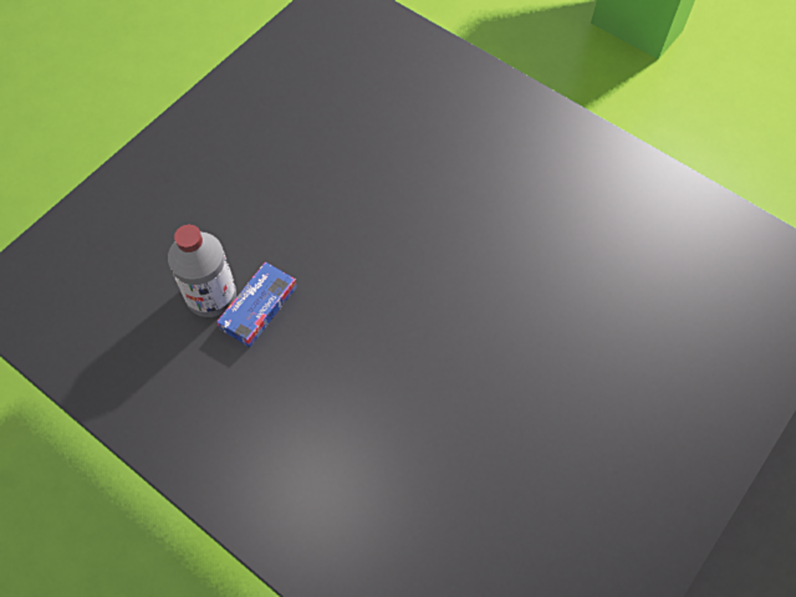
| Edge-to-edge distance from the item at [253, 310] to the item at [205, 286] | 0.3 in |
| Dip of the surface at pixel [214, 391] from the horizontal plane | 0° |
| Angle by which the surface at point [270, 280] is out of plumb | 90° |
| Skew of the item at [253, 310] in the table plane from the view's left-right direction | 58° |
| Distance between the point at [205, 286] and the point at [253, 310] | 2.9 in |
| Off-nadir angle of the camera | 28° |
